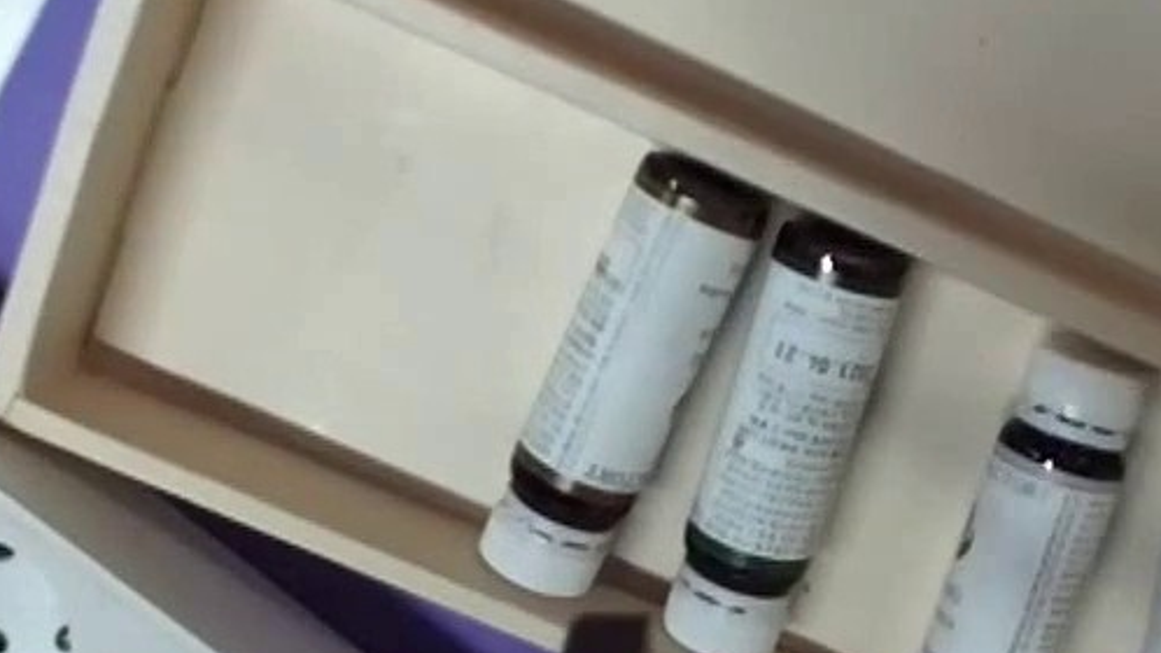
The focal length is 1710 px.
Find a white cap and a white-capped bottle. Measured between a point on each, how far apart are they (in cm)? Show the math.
White cap: at (733, 623), depth ≈ 31.1 cm
White-capped bottle: at (1033, 535), depth ≈ 30.4 cm
Difference in the image plane ≈ 5.6 cm
Depth difference = 31.1 - 30.4 = 0.7 cm
Straight-line distance = sqrt(difference in the image plane^2 + depth difference^2) = sqrt(5.6^2 + 0.7^2) = 5.6 cm
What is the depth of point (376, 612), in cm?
33.0
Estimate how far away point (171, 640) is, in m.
0.289
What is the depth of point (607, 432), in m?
0.297
